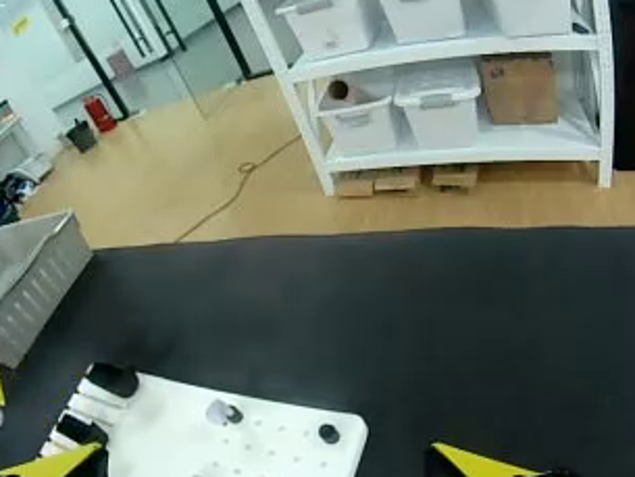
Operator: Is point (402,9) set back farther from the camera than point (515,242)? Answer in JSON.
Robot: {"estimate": true}
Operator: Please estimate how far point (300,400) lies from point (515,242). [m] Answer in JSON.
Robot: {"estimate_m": 0.23}
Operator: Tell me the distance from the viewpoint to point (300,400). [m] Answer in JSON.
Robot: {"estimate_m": 0.31}
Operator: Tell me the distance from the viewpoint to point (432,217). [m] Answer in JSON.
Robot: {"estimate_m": 1.60}
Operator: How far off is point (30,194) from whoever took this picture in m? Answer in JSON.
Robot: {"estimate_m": 3.79}
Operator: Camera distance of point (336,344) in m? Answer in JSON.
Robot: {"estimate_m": 0.34}
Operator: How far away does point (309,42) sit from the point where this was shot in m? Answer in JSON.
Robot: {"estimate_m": 1.47}
